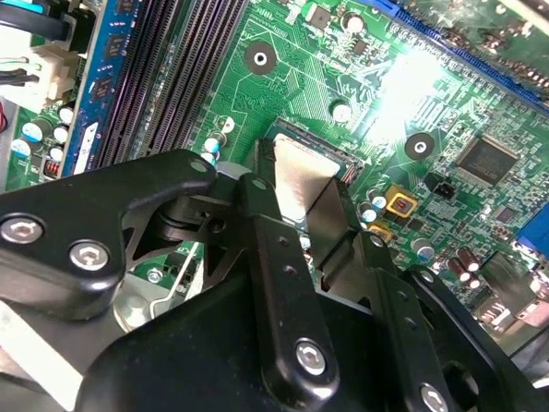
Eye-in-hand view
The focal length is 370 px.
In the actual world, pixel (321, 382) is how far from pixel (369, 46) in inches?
Looks like 4.7 in.
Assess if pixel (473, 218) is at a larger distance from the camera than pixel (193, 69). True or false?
true
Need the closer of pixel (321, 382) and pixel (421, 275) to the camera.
Pixel (321, 382) is nearer.
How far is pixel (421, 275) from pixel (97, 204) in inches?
Roughly 3.9 in.
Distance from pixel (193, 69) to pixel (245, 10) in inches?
Roughly 1.1 in.
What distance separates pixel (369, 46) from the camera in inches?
That's 5.3 in.
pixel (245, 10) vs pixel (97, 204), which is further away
Pixel (245, 10) is deeper.
